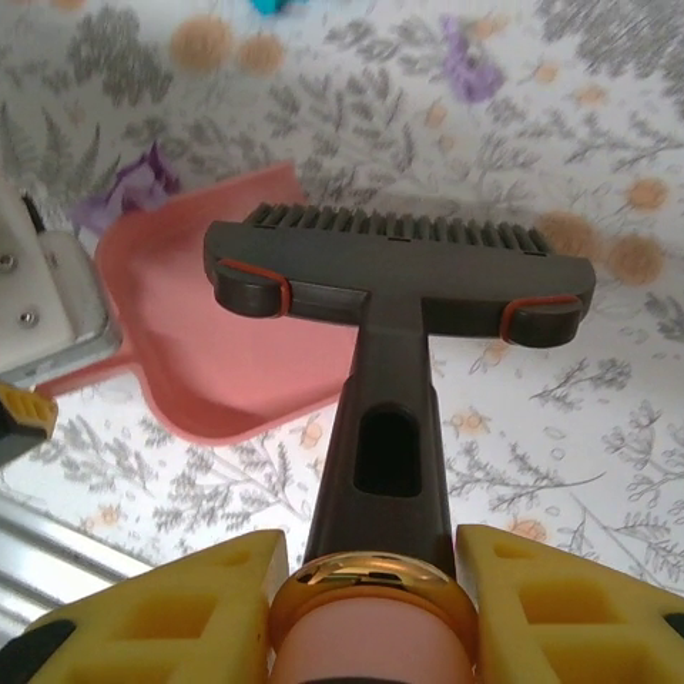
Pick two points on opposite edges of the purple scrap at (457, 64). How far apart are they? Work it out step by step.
Actual span ≈ 2.4 cm
Endpoints: (444, 76), (475, 50)
Span in the image = √((475 - 444)² + (76 - 50)²) = 40 px
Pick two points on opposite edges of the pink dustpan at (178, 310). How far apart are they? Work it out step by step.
Actual span ≈ 13.8 cm
Endpoints: (140, 211), (229, 443)
Span in the image = √((229 - 140)² + (443 - 211)²) = 248 px
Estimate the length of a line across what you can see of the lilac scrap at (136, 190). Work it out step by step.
Actual span ≈ 6.4 cm
Endpoints: (87, 229), (166, 167)
Span in the image = √((166 - 87)² + (229 - 167)²) = 100 px
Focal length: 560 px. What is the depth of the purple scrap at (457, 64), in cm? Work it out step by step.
Distance = focal length × actual span / span in the image = 560 × 2.4 / 40 = 33.6 cm
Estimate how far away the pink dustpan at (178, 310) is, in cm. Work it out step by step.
Distance = focal length × actual span / span in the image = 560 × 13.8 / 248 = 31.2 cm
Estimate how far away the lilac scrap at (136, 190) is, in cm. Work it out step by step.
Distance = focal length × actual span / span in the image = 560 × 6.4 / 100 = 35.8 cm
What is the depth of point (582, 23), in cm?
32.7
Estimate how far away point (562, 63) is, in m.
0.33
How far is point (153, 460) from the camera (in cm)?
32.8
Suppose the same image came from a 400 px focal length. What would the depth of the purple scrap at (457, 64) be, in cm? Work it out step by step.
Distance = focal length × actual span / span in the image = 400 × 2.4 / 40 = 24.0 cm
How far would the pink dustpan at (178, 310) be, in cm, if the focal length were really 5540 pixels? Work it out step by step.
Distance = focal length × actual span / span in the image = 5540 × 13.8 / 248 = 308.3 cm
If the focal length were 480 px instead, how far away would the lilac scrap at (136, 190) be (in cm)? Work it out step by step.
Distance = focal length × actual span / span in the image = 480 × 6.4 / 100 = 30.7 cm
